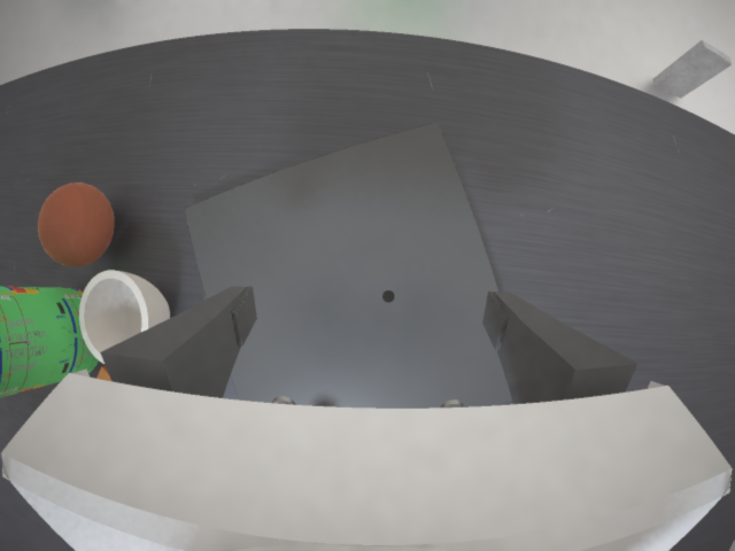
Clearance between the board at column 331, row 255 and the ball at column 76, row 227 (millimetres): 54
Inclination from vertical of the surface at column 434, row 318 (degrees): 90
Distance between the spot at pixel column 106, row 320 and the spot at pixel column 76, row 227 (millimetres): 63
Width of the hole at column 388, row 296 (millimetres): 7
